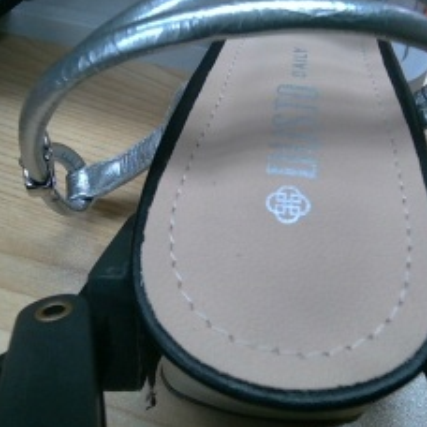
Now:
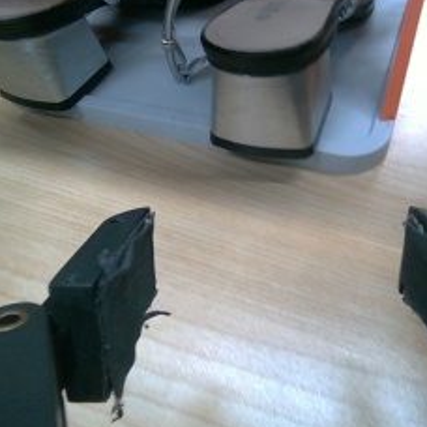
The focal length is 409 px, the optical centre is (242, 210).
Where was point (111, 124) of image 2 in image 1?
[66, 41]
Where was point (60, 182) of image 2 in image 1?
out of view
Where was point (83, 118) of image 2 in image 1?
[28, 33]
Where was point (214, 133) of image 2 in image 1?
hidden
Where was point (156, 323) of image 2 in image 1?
hidden
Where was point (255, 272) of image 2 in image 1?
hidden
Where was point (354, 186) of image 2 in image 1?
hidden
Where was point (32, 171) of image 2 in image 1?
out of view
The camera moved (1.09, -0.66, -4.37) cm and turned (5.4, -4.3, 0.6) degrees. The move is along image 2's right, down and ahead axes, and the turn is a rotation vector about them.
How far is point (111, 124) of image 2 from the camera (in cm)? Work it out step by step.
In image 1: (66, 41)
Lens distortion: small
Without the rotation = (66, 41) rotated by (-5.4, 4.3, -0.6) degrees = (105, 90)
Disparity in y = 90 - 124 = -34 px
Pixels from centre = 90 - 210 = -120 px
Depth = (focal length · move down - pixels from centre · move ahead) / disparity = (409 · (-0.66) - (-120) · (-4.37)) / (-34) = (-269.94 - 524.4) / (-34) = -794.34 / (-34) = 23.4 cm
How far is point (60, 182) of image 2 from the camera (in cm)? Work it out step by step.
In image 1: out of view, so can't triangulate
Depth ≈ 20.9 cm
